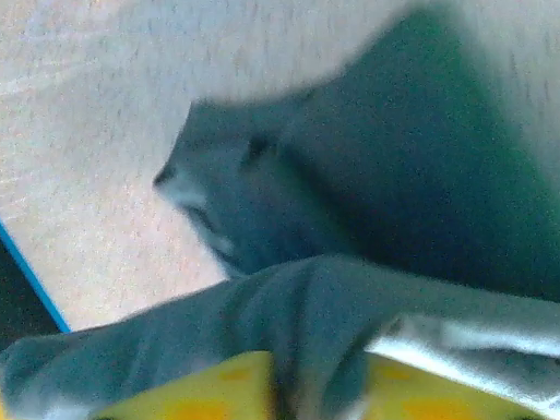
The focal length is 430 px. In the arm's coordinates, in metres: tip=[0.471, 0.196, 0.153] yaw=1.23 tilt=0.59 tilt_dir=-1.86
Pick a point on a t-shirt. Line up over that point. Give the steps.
T-shirt: pixel (392, 199)
Going straight down, the gripper lands at: (474, 177)
Error right in the image ≈ -0.036 m
Error up in the image ≈ -0.018 m
Image right, in the arm's axes = (cos(yaw), sin(yaw)) = (cos(1.23), sin(1.23)) = (0.334, 0.942)
Image up, in the arm's axes = (-sin(yaw), cos(yaw)) = (-0.942, 0.334)
Move = error right * image right + error up * image up = -0.036 * (0.334, 0.942) + (-0.018) * (-0.942, 0.334) = (0.005, -0.040) m
New position = tip + move = (0.471, 0.196) + (0.005, -0.040) = (0.476, 0.156) m
Length of the move = sqrt(0.005^2 + (-0.040)^2) = 0.040 m
Lined up to begin with (within 0.02 m)? 0.040 >= 0.02, so no
